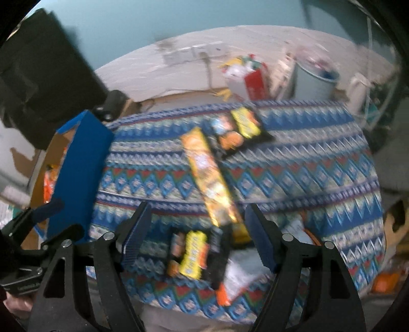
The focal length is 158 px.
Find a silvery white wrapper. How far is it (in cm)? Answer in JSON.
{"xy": [240, 278], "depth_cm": 14.3}
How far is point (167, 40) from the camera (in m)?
0.608
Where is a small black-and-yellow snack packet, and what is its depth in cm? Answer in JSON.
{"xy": [194, 255], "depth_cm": 18.0}
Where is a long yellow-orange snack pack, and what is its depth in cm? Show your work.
Location: (207, 174)
Opposite edges: (201, 193), (225, 182)
Span in pixels = √((225 − 201)² + (193 − 182)²) = 26 px
Real span ≈ 4.0 cm
Distance = focal length × real span ÷ span in pixels = 158 × 4.0 ÷ 26 = 24.3 cm
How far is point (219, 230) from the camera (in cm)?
18.6
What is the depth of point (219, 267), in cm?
15.6
